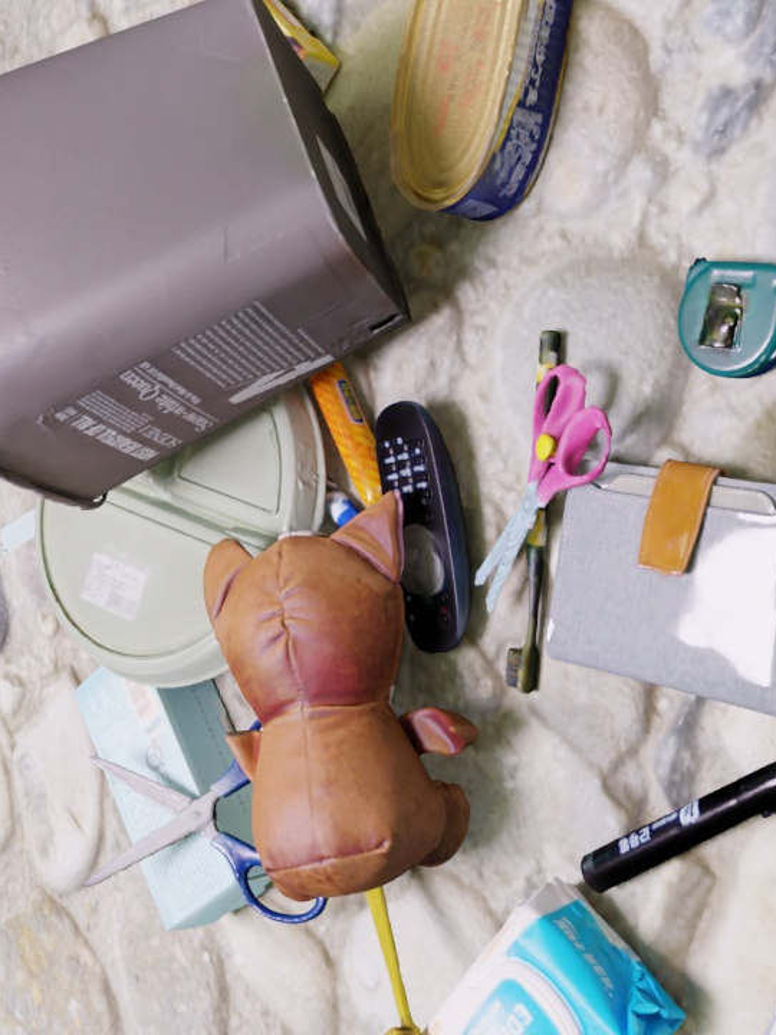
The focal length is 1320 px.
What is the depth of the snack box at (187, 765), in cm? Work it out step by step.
Opposite edges: (99, 666), (196, 928)
Physical span parallel to the image plane ≈ 17.5 cm
Span in pixels = √((196 − 99)² + (928 − 666)²) = 279 px
Depth = focal length × physical span ÷ span in pixels = 1320 × 17.5 ÷ 279 = 82.8 cm
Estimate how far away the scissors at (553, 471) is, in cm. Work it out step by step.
Opposite edges: (569, 366), (488, 613)
Physical span parallel to the image plane ≈ 12.7 cm
Span in pixels = √((569 − 488)² + (613 − 366)²) = 260 px
Depth = focal length × physical span ÷ span in pixels = 1320 × 12.7 ÷ 260 = 64.5 cm
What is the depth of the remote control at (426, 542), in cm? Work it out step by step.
Opposite edges: (405, 400), (449, 652)
Physical span parallel to the image plane ≈ 13.7 cm
Span in pixels = √((449 − 405)² + (652 − 400)²) = 256 px
Depth = focal length × physical span ÷ span in pixels = 1320 × 13.7 ÷ 256 = 70.6 cm
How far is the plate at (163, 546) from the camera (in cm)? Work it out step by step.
Opposite edges: (43, 579), (326, 451)
Physical span parallel to the image plane ≈ 18.9 cm
Span in pixels = √((326 − 43)² + (579 − 451)²) = 311 px
Depth = focal length × physical span ÷ span in pixels = 1320 × 18.9 ÷ 311 = 80.2 cm
